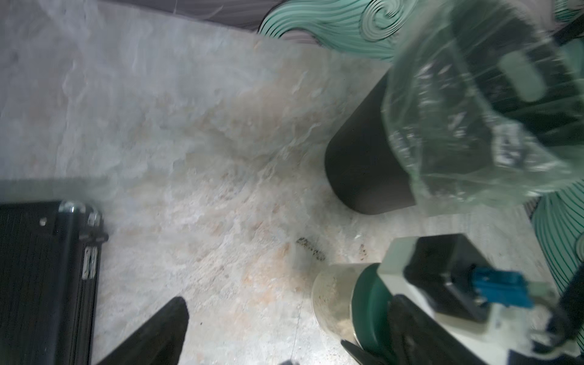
is the black case @ (53, 236) left of the jaws
Write 1 for yes and 0 for no. 1
How far ahead of your fingertips is the black case @ (53, 236), counting only the way the gripper faces? Answer in centimeters. Leave out the unit. 11
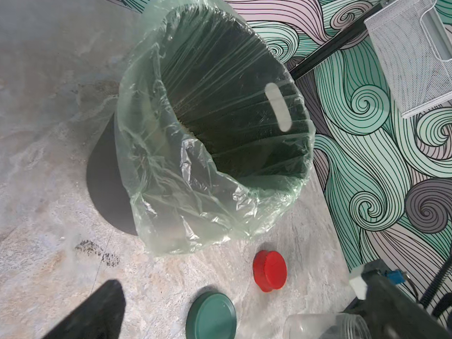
is the lid @ (211, 319) left of the jaws
Write 1 for yes and 0 for no. 1
How far ahead of your fingertips is the lid @ (211, 319), counting only the way the gripper faces? Answer in centimeters. Leave out the unit. 16
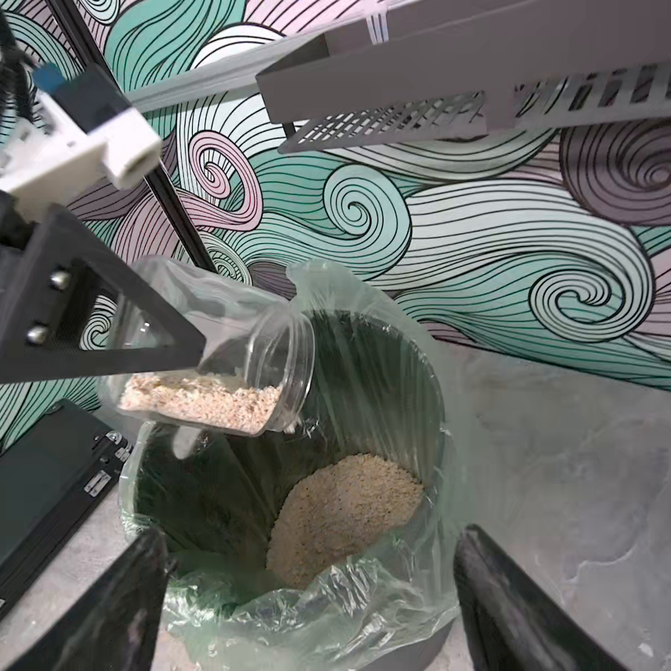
is the jar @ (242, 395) left of the jaws
Write 1 for yes and 0 for no. 1
How far ahead of your fingertips is the jar, counting only the way the gripper faces? Answer in centimeters. Leave out the unit. 10
